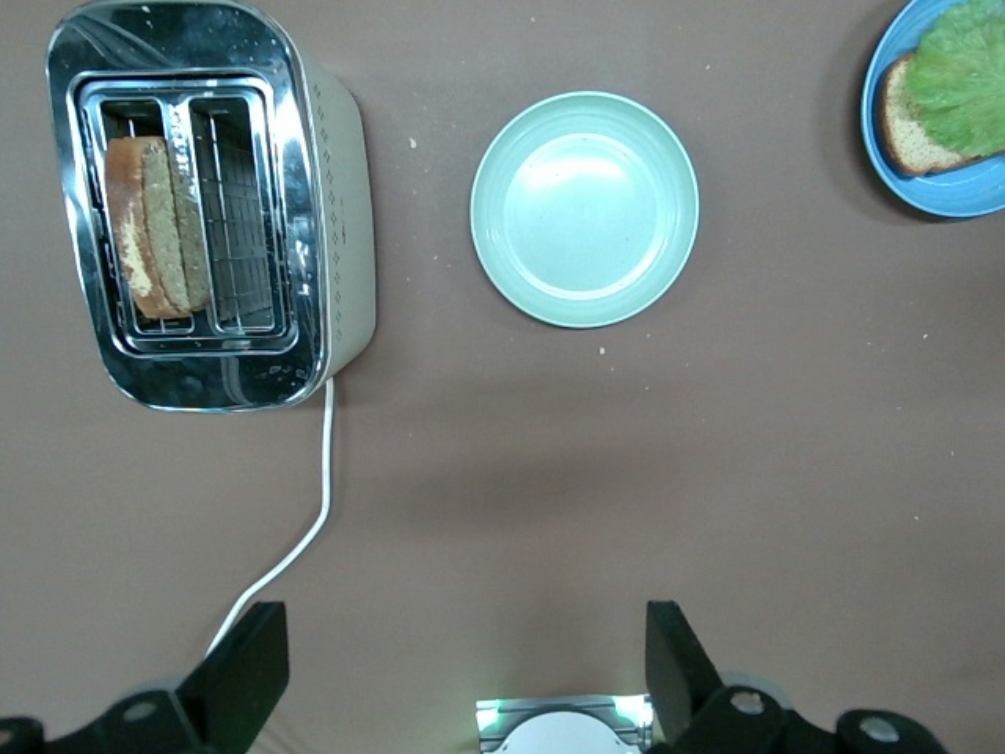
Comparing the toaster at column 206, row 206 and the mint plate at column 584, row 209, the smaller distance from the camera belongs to the toaster.
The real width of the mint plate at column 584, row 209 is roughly 20.0cm.
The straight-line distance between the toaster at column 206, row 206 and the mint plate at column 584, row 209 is 30.7cm.
